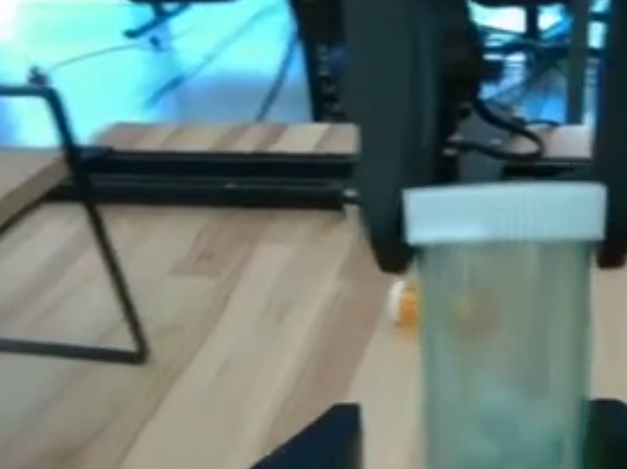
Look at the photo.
Query: Whats the length of the white cap near (497, 211)
Result: 25 millimetres
Query: How far into the scene is the white cap near (497, 211), counting from the camera?
Result: 90 millimetres
